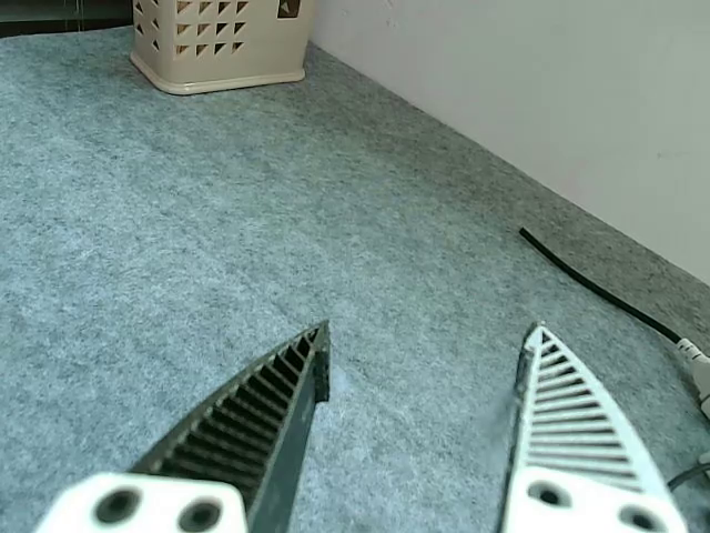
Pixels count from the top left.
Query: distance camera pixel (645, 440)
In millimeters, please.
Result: About 267 mm.
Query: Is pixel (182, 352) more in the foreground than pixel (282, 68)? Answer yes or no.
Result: Yes.
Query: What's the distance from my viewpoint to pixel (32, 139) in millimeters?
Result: About 298 mm.
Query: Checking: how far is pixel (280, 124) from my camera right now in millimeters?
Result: About 391 mm.
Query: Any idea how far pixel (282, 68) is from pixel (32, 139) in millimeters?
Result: About 206 mm.
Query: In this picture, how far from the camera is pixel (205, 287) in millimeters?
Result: About 257 mm.
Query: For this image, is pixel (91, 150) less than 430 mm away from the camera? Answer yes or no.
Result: Yes.
